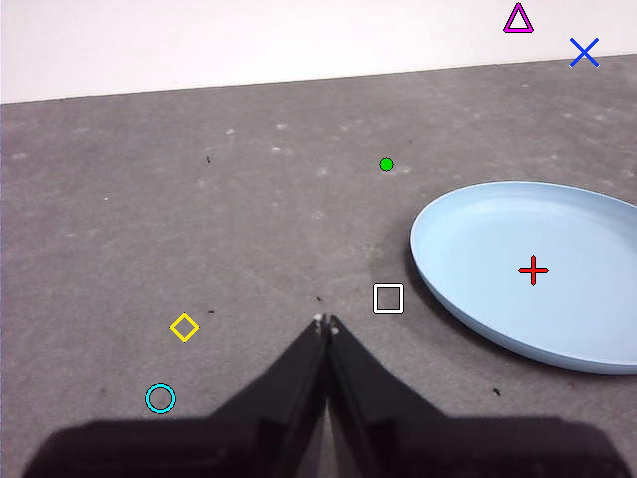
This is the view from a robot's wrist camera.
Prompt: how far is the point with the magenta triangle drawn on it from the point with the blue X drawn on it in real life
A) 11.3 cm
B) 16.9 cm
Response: B) 16.9 cm

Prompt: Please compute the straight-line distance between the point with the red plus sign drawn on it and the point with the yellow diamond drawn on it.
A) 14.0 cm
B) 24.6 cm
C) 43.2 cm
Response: B) 24.6 cm

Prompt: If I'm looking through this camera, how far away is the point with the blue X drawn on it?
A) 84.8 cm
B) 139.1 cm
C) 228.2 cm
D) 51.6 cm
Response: A) 84.8 cm

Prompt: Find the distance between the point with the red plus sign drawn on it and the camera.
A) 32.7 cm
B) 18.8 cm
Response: A) 32.7 cm

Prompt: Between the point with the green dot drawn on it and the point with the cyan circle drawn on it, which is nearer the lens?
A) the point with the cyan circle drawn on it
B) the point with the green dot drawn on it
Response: A) the point with the cyan circle drawn on it

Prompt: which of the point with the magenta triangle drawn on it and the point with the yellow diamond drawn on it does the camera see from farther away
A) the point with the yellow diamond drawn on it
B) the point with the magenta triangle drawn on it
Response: B) the point with the magenta triangle drawn on it

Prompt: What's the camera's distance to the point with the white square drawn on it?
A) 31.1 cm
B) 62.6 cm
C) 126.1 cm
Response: A) 31.1 cm

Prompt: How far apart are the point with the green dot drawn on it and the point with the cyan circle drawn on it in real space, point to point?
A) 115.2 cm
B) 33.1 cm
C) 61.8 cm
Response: B) 33.1 cm

